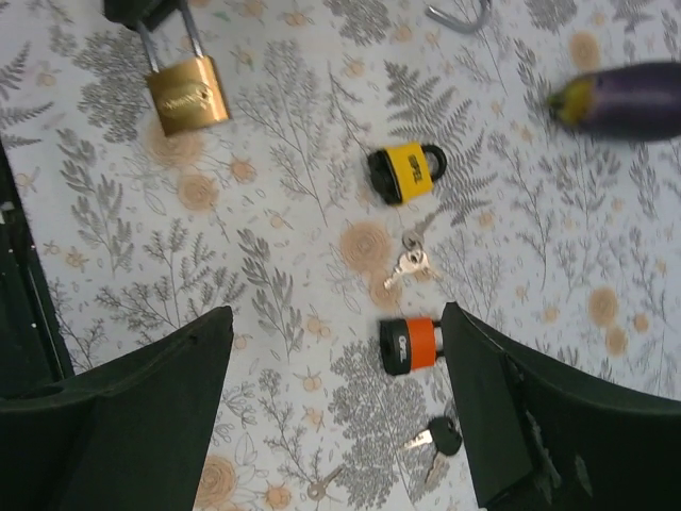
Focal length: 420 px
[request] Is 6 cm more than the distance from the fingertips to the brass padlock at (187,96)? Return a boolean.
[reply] False
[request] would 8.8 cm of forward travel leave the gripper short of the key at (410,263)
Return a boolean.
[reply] True
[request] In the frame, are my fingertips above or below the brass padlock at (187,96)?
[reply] Below
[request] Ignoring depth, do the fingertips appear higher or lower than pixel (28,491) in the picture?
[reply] Higher
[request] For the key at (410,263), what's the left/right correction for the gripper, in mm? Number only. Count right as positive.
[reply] +61
